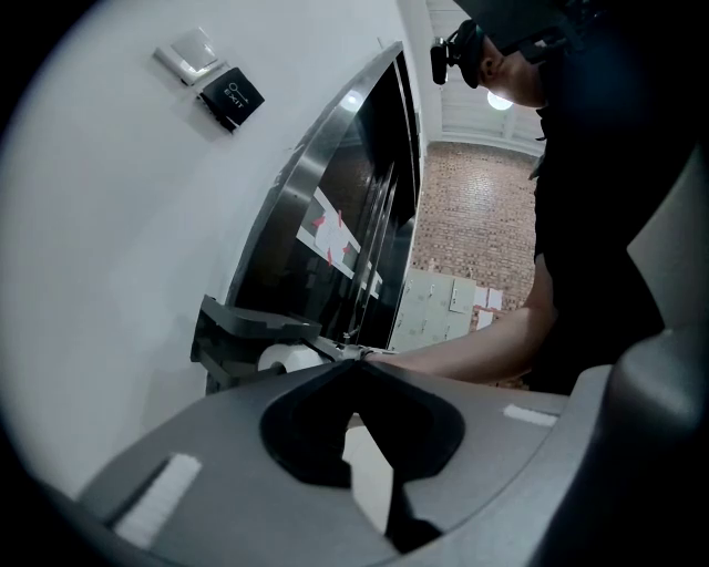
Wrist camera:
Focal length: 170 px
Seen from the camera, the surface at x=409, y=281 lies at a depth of 216.8 cm.
